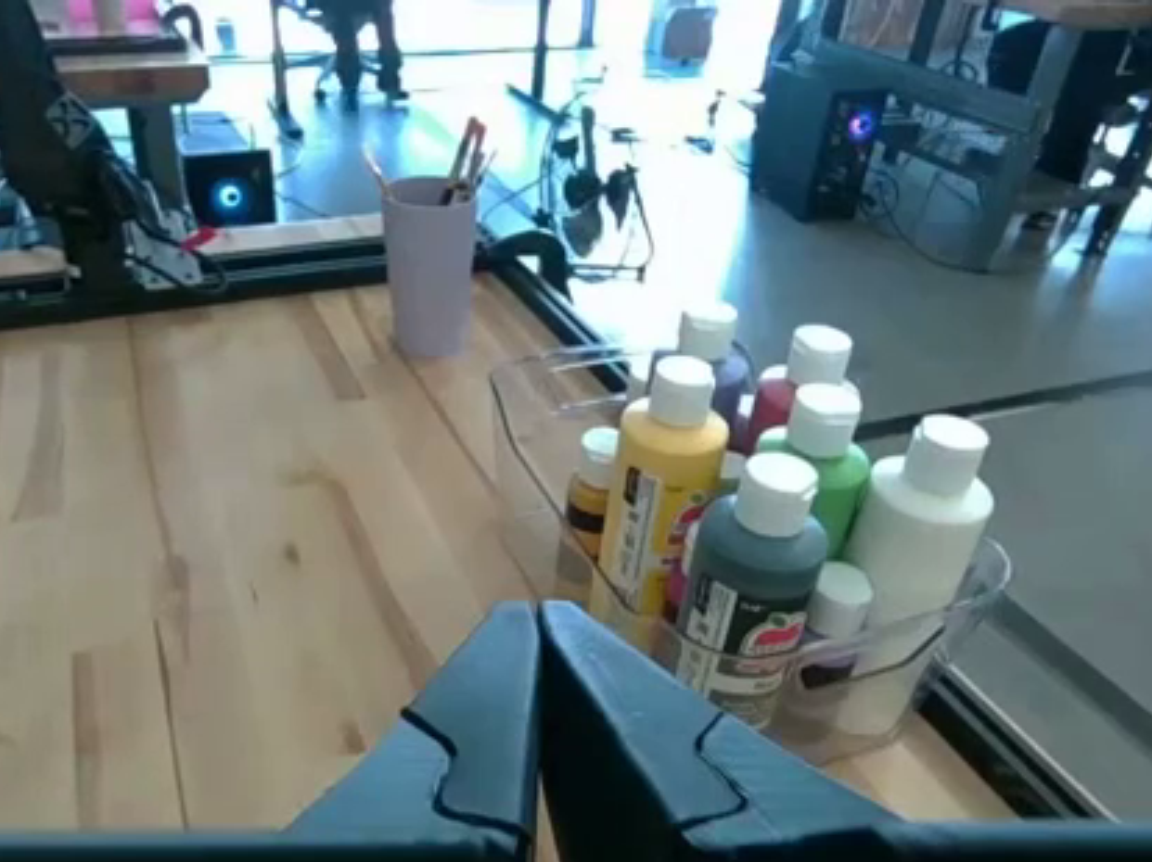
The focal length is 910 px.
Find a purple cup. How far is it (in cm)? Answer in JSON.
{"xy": [429, 232], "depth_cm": 68.4}
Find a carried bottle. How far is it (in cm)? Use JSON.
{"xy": [763, 543], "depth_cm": 34.1}
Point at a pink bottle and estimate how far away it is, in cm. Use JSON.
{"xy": [819, 351], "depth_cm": 41.9}
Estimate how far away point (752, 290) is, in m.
2.897
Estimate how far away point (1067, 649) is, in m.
1.656
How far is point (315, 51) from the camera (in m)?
4.456
